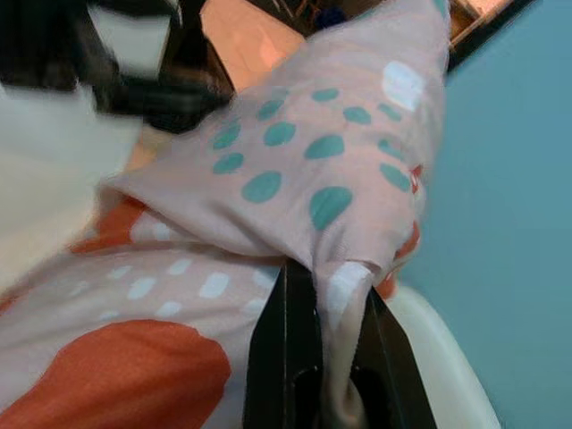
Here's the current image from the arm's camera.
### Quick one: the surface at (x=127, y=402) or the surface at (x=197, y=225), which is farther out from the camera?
the surface at (x=197, y=225)

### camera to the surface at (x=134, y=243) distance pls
about 13.9 cm

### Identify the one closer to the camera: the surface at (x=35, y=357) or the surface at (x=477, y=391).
the surface at (x=35, y=357)

